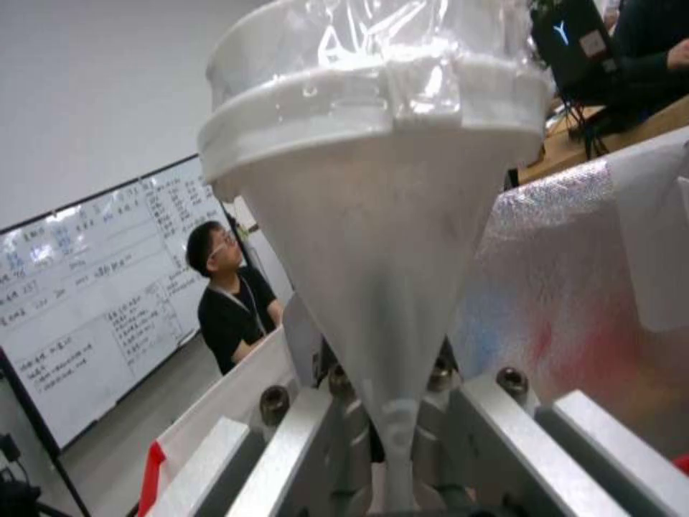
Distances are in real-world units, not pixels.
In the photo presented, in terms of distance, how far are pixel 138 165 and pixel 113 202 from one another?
0.297 meters

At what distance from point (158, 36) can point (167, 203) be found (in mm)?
1051

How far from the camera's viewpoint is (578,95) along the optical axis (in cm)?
128.5

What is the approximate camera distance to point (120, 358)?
203.1 centimetres

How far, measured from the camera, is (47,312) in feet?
6.008

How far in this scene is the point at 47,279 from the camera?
1.862 metres

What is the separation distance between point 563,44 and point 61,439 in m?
2.614

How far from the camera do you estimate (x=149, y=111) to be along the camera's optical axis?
250.8cm

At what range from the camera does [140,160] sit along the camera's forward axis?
2.396 metres

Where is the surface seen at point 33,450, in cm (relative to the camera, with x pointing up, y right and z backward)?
(-70.0, -155.0, -172.7)

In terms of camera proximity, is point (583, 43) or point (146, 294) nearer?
point (583, 43)

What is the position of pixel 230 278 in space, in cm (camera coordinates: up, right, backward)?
(-5.9, -57.9, -178.0)

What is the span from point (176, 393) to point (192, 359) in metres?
0.205

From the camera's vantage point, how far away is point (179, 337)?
2.314 m

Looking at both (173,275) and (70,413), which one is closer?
(70,413)

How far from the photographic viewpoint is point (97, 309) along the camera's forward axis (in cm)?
199.7

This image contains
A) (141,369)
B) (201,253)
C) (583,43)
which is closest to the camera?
(583,43)
